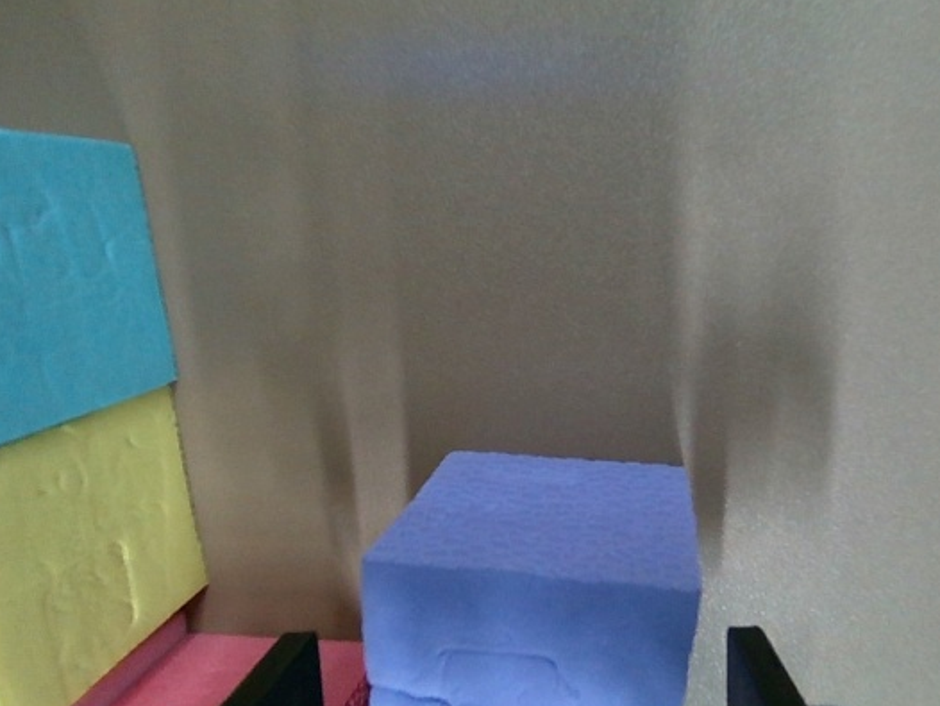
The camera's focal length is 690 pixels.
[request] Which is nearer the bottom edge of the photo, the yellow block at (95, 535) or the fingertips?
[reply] The fingertips.
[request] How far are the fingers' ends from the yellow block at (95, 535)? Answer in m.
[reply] 0.100 m.
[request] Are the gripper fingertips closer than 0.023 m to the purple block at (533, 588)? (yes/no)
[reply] No.
